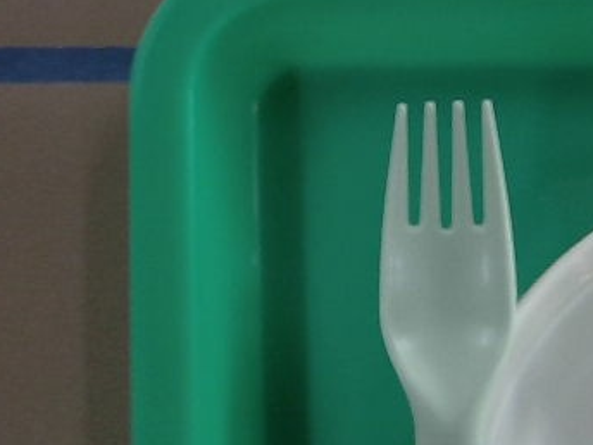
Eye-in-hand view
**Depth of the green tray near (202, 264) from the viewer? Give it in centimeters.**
Its depth is about 18.7 cm.

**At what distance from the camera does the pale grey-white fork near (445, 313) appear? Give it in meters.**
It's about 0.158 m away.

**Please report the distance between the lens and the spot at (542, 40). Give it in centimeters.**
19.3 cm from the camera.

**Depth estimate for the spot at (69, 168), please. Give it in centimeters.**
21.9 cm, roughly.

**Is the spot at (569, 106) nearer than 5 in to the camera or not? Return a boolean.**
False

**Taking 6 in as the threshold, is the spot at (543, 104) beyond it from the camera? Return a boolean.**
True

